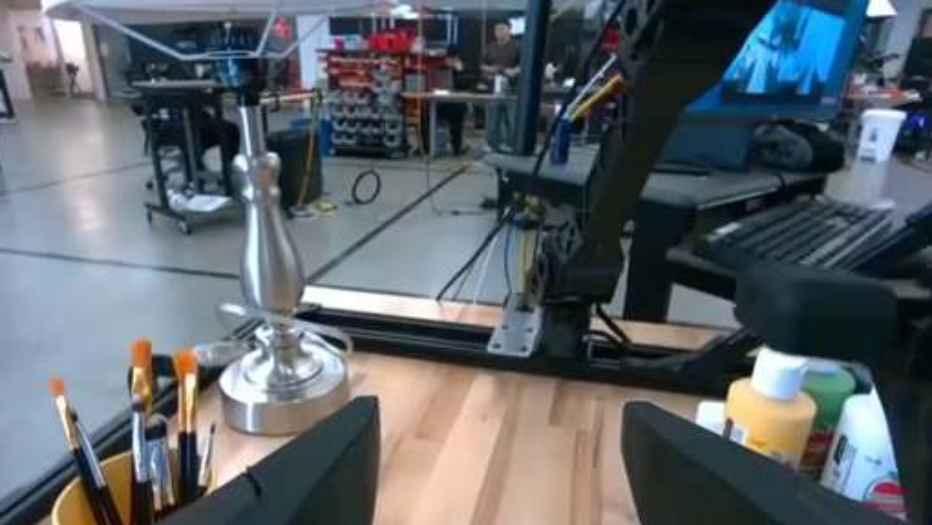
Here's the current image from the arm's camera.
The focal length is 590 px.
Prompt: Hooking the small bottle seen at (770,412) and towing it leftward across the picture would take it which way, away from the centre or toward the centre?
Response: toward the centre

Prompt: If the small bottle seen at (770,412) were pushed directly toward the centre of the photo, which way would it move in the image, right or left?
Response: left

